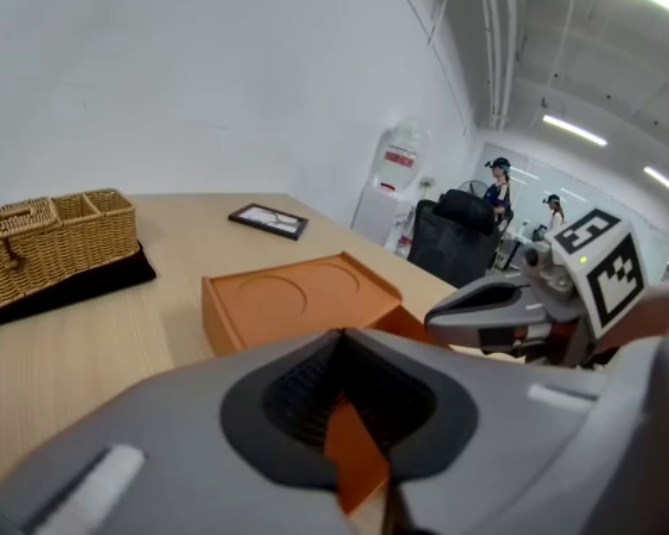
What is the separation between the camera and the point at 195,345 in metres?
0.230

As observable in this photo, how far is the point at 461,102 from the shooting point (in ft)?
6.136

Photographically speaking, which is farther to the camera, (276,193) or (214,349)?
(276,193)

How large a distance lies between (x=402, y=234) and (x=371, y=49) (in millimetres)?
1298

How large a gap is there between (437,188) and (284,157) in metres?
2.547

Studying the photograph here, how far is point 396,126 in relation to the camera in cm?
112.6

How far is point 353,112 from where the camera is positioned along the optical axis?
0.914 meters

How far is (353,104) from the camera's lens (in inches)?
34.58

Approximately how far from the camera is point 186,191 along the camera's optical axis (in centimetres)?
59.3

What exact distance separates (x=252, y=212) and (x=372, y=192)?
3.102 ft

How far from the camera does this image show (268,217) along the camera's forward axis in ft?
1.950

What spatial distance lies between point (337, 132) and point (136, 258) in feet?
3.257

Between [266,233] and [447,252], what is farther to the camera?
[447,252]

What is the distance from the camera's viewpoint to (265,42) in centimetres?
44.6

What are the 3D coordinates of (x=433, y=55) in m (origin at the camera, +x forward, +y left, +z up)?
(1.053, -0.798, 1.621)

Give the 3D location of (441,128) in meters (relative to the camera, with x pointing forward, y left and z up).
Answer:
(1.794, -1.163, 1.444)

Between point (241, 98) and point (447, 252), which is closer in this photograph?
point (241, 98)

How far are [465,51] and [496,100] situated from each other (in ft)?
3.865

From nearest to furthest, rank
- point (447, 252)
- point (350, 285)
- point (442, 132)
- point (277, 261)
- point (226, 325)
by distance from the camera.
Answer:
point (226, 325) → point (350, 285) → point (277, 261) → point (447, 252) → point (442, 132)

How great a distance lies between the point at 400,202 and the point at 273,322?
126.3cm

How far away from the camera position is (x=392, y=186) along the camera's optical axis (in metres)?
1.296

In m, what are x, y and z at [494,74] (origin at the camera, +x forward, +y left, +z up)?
(1.528, -2.005, 2.241)

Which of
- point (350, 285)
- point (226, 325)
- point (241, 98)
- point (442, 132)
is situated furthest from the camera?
point (442, 132)
